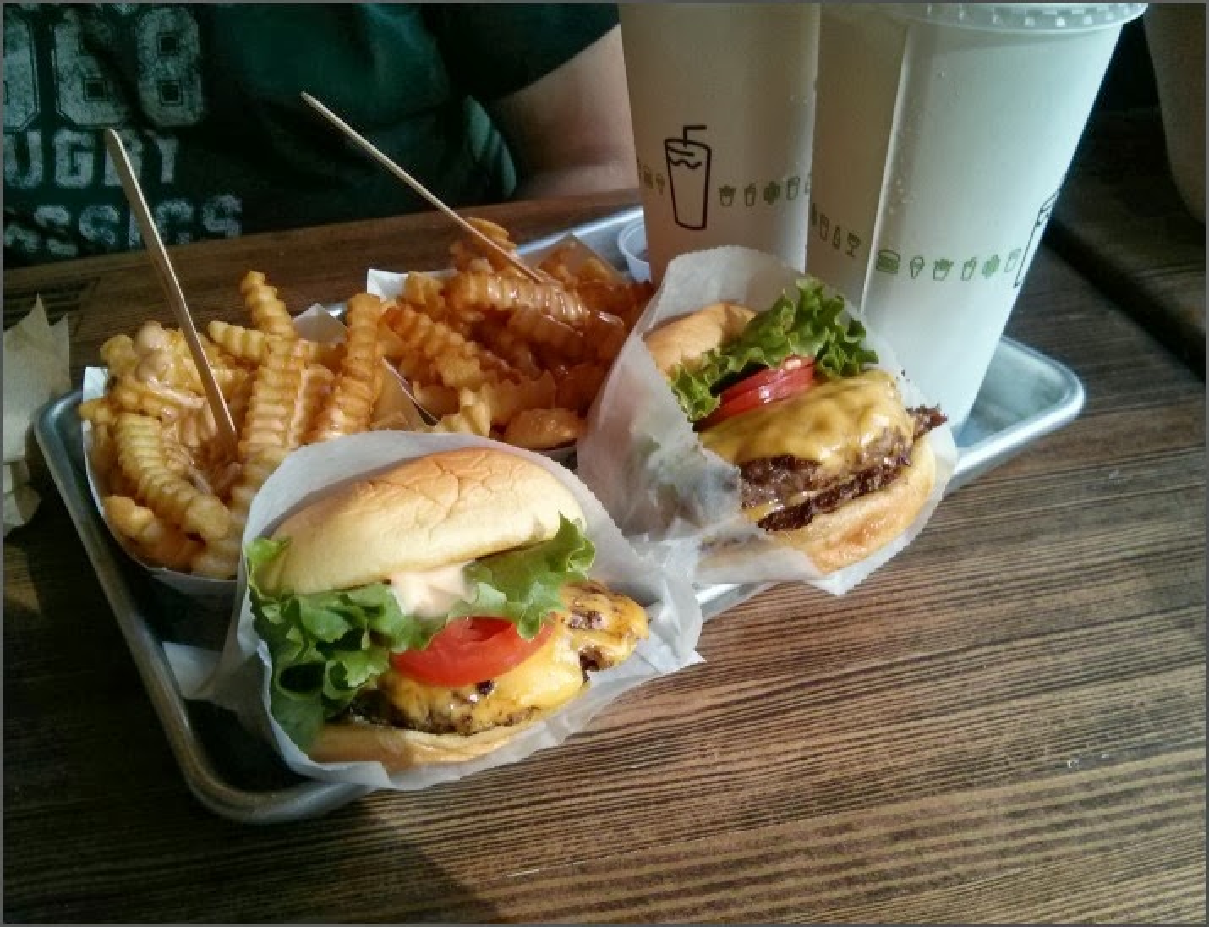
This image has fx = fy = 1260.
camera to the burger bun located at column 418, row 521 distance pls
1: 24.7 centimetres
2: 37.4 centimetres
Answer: 2
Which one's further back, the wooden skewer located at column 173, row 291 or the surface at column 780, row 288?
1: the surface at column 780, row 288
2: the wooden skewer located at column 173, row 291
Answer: 1
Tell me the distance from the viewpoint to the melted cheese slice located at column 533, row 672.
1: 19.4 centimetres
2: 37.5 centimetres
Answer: 2
